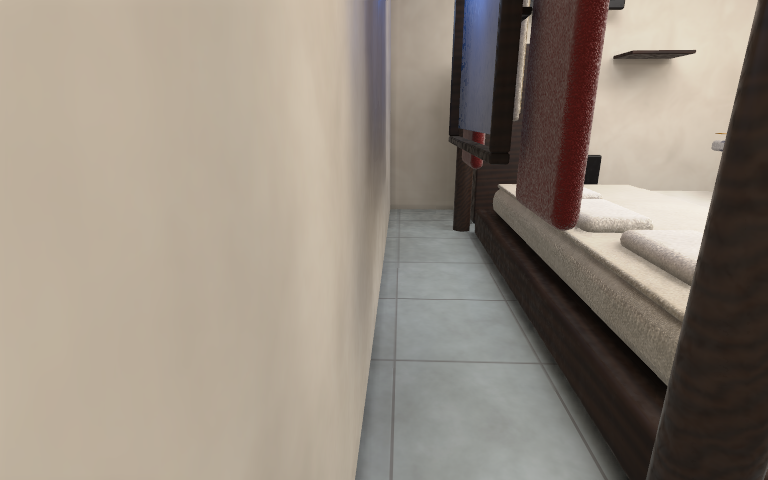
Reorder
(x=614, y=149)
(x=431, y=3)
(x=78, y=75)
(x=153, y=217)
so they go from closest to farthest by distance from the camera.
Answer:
(x=78, y=75), (x=153, y=217), (x=431, y=3), (x=614, y=149)

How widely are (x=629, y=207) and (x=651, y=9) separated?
2656 mm

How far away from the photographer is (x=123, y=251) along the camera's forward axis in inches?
6.97

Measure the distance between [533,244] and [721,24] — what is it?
11.501 ft

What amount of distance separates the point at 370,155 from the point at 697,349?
1187 mm

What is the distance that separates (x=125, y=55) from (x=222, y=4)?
0.12 m

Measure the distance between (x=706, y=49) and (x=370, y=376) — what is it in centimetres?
453.9

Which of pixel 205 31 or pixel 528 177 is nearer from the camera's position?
pixel 205 31

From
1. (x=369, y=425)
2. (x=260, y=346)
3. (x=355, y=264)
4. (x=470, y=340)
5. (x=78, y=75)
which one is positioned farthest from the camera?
(x=470, y=340)

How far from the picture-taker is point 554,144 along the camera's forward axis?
1.15 metres

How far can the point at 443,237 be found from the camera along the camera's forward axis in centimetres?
342.0

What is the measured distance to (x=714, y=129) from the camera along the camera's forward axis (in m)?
4.10

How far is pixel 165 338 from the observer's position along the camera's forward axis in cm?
21.0

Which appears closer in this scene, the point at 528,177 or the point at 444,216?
the point at 528,177

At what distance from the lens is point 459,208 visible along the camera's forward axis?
3541mm

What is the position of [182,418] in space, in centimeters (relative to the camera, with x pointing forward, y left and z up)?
(22.7, 11.2, -9.9)

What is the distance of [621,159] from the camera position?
421.8cm

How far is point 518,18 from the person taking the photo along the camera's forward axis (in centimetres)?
126.8

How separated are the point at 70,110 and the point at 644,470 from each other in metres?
1.35

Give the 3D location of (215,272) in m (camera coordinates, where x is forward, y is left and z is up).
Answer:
(0.266, 0.110, -0.021)

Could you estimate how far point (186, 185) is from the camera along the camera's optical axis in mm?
228

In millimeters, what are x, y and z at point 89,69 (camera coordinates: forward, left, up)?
(157, 113, 65)

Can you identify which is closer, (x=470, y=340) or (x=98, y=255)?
(x=98, y=255)
